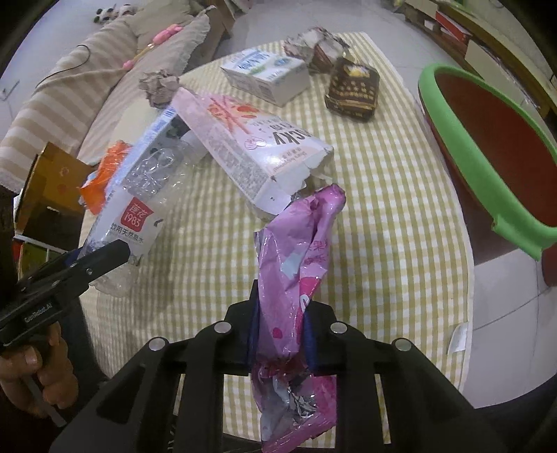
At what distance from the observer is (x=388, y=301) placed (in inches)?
5.20

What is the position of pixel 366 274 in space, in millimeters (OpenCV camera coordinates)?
(63, 28, 142)

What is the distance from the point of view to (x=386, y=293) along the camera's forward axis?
0.134 metres

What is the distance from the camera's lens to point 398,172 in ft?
0.505

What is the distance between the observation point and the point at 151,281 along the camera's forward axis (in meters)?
0.191

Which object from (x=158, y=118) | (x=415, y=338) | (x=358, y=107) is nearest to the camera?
(x=415, y=338)

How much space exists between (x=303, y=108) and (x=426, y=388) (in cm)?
23.9

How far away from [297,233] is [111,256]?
13.2 cm

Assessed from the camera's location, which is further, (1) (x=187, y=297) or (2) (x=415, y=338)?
(1) (x=187, y=297)

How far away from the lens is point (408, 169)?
15.2cm

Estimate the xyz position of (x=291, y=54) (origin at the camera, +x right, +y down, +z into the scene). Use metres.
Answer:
(0.016, -0.221, 0.193)

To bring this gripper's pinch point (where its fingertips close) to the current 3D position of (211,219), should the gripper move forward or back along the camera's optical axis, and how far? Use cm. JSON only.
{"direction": "forward", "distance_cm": 5.9}

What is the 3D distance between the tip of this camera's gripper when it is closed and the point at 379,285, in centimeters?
7.1

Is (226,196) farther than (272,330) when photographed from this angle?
Yes

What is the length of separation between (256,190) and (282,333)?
8.3cm

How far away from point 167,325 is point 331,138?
0.235 meters

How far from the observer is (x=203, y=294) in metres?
0.171

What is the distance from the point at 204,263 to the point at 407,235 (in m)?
0.169

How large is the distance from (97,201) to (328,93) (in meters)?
0.287

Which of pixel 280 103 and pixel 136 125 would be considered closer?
pixel 280 103

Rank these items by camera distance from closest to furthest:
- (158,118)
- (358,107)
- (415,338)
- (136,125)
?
(415,338) < (358,107) < (158,118) < (136,125)

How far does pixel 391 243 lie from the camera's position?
14.3 cm

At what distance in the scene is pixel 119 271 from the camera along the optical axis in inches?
5.30

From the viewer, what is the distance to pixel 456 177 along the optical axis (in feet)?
0.429

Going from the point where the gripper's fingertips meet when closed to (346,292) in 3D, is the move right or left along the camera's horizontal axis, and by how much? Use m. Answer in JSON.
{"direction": "right", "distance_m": 0.047}

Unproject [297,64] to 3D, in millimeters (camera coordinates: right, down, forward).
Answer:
(19, -178, 171)

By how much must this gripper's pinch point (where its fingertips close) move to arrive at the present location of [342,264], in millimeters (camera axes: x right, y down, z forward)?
(45, -15, 20)
